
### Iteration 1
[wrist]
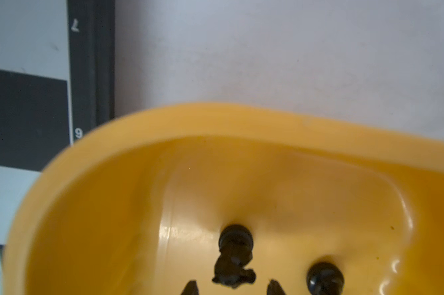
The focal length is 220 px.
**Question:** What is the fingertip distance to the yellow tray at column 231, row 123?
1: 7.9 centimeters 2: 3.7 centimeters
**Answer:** 1


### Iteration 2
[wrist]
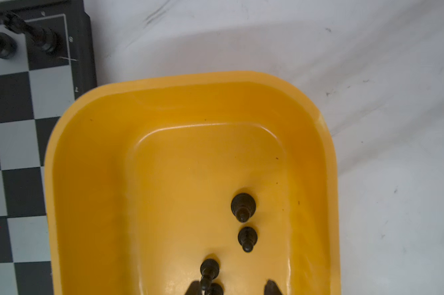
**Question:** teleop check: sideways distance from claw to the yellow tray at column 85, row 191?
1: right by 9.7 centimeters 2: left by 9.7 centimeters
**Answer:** 2

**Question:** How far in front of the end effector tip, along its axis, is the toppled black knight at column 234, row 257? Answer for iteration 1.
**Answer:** 1.0 centimeters


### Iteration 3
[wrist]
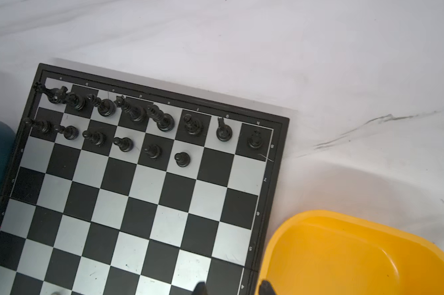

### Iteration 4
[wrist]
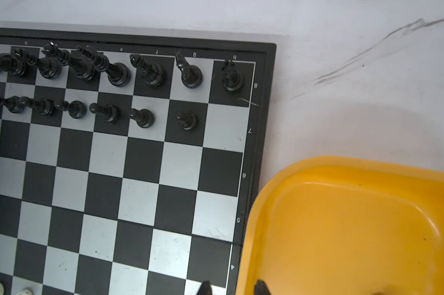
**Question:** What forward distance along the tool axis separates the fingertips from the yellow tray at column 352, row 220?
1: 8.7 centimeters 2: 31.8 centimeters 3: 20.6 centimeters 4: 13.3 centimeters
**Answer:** 1

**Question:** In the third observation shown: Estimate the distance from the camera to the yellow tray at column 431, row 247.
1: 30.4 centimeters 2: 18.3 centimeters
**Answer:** 2

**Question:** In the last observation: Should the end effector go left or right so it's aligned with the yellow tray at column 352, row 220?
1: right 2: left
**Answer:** 1

